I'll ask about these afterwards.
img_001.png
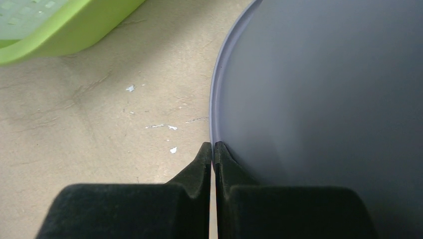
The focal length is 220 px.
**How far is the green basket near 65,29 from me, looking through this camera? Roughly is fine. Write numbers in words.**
thirteen centimetres

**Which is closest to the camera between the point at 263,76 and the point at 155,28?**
the point at 263,76

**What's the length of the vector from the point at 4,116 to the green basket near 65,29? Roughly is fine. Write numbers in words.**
fifteen centimetres

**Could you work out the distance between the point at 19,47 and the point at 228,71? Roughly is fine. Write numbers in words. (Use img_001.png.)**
thirteen centimetres

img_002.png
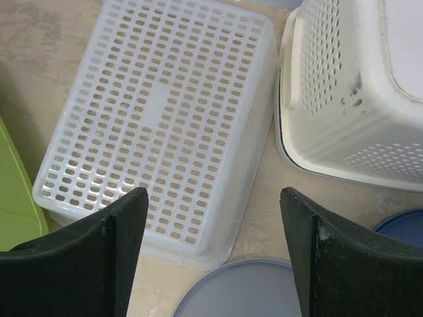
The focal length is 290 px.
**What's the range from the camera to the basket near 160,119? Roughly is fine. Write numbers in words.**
thirty-one centimetres

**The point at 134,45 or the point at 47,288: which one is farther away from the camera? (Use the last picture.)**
the point at 134,45

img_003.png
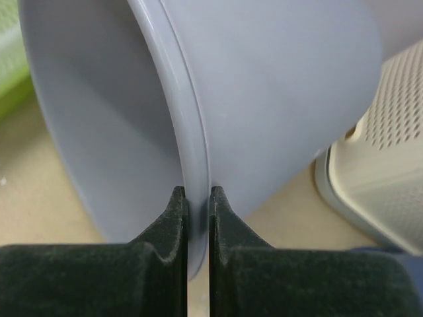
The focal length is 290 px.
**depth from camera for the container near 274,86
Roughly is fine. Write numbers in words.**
fourteen centimetres

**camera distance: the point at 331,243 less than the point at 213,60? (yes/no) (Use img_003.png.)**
no

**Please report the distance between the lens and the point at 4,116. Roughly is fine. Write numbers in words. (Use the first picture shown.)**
twenty-one centimetres

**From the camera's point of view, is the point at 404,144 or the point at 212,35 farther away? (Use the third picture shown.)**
the point at 404,144

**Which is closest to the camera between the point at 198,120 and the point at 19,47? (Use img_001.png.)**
the point at 19,47

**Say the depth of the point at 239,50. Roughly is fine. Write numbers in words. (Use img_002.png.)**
thirty-two centimetres

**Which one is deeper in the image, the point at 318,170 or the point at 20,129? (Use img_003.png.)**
the point at 318,170

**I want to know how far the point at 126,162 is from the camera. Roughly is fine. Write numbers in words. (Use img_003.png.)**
twenty-four centimetres

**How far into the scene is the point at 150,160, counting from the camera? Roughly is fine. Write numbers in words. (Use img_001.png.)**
twenty-one centimetres

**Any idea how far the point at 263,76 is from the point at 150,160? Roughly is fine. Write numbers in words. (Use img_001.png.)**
thirteen centimetres

